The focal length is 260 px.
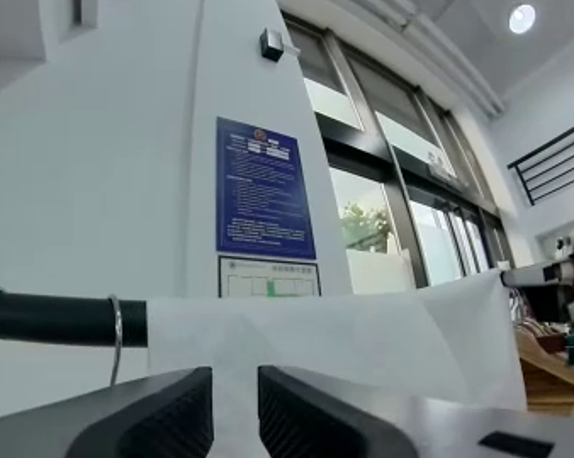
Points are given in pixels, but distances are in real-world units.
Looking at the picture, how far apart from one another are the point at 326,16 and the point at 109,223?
3.30 meters

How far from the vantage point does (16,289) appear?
332 millimetres

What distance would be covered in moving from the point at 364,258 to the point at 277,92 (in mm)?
959

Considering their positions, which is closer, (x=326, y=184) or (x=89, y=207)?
(x=89, y=207)

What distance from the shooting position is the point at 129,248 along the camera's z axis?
1.619 ft

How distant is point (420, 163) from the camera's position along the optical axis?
2.12 meters

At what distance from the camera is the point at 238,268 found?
0.61m

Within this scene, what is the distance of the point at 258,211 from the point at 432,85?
14.537ft

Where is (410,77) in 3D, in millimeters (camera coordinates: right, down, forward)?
(1885, -2242, 3476)

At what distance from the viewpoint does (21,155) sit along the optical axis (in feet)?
1.38

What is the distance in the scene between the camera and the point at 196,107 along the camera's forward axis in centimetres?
74.6

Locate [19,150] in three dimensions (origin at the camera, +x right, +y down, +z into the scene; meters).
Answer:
(-0.655, -0.217, 0.421)

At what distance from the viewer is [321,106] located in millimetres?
1954

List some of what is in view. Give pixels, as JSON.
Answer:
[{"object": "cloth", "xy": [372, 340]}, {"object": "rail", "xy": [33, 318]}]

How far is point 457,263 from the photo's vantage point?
2.06 metres

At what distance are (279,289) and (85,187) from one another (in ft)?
1.79

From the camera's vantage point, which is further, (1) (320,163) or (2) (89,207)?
(1) (320,163)

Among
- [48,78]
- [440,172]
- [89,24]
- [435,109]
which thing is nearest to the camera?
[48,78]
